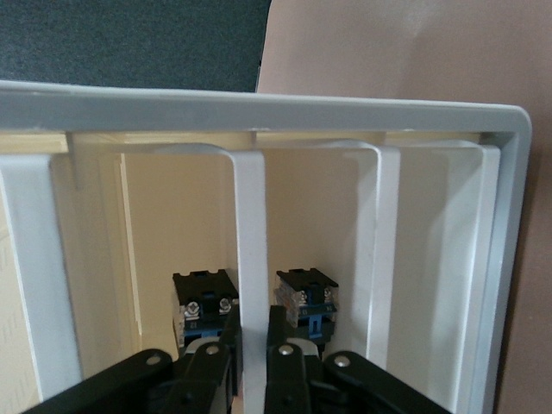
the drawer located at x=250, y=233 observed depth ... 125 millimetres.
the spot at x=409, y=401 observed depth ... 91 millimetres.
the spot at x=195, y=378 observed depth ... 99 millimetres.
